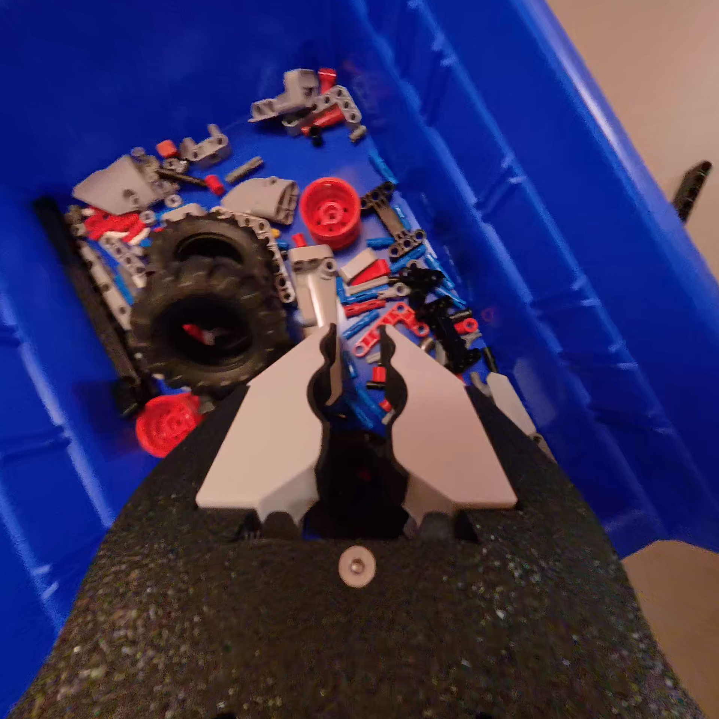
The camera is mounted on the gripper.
Seen from the camera, which is farther off, the blue bin at pixel (545, 218) or the red hub at pixel (330, 212)?
The red hub.
Can you tell me which is farther away, the point at (561, 513) or the point at (252, 133)?
The point at (252, 133).
Estimate how far from the lens the black beam at pixel (690, 190) is.
16.9 cm.
Order the grey panel at pixel (315, 284) and the point at (297, 473) by distance to the camera: which is closest?
The point at (297, 473).
the camera and the point at (399, 129) less than 23 cm apart?
Yes.
Need to know if the point at (293, 122) is further from the camera than the point at (389, 92).
Yes.
Work out how far the point at (275, 183) is from the camera's viewpoint.
16.6 cm.
